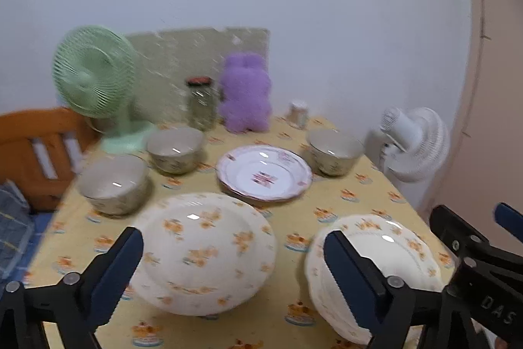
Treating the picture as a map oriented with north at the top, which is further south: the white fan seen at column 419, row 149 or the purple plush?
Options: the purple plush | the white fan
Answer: the white fan
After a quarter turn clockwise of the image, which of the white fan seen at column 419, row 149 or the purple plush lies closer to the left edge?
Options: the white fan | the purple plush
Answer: the white fan
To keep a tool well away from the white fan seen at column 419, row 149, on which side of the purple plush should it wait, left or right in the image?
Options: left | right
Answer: left
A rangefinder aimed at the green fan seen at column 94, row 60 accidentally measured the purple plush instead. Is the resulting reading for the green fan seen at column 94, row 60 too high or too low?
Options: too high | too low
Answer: too high
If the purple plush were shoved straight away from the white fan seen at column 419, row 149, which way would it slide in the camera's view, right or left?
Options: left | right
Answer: left
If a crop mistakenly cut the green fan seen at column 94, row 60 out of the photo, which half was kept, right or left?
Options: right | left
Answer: right
